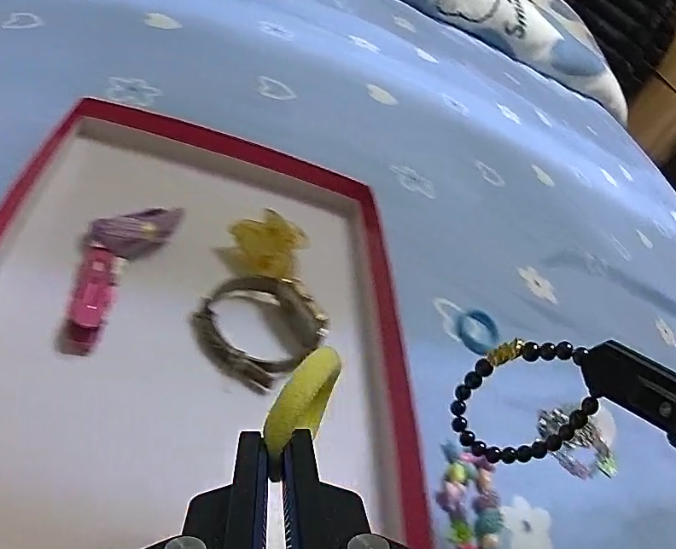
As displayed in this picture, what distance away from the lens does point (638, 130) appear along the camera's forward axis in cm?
208.6

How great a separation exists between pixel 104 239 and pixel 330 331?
0.428ft

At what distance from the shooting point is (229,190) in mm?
335

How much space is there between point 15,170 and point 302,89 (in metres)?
0.29

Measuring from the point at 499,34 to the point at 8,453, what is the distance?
117.0 cm

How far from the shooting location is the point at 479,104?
70.5 cm

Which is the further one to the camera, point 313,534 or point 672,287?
point 672,287

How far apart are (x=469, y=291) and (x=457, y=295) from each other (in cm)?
1.5

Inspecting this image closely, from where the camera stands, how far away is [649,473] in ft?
1.14

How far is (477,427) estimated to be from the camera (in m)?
0.29

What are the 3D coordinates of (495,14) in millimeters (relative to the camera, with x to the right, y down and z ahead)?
(354, -566, 1017)

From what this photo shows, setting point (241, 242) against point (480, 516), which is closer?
point (480, 516)

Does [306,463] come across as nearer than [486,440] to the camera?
Yes

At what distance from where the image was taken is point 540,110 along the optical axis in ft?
2.85

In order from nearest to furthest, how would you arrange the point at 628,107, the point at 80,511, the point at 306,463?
the point at 306,463 < the point at 80,511 < the point at 628,107

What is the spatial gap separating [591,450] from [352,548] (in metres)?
0.32

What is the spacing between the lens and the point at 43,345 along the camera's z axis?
20.3 cm

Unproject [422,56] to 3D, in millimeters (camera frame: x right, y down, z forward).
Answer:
(131, -325, 738)

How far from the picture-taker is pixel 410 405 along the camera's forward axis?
0.25 metres

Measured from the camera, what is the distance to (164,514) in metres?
0.18

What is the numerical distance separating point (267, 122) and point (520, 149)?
385 mm

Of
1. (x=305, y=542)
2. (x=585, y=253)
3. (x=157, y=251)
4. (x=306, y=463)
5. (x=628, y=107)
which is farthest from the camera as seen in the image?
(x=628, y=107)

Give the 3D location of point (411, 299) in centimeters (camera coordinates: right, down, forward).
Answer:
(4.9, 1.6, 34.7)
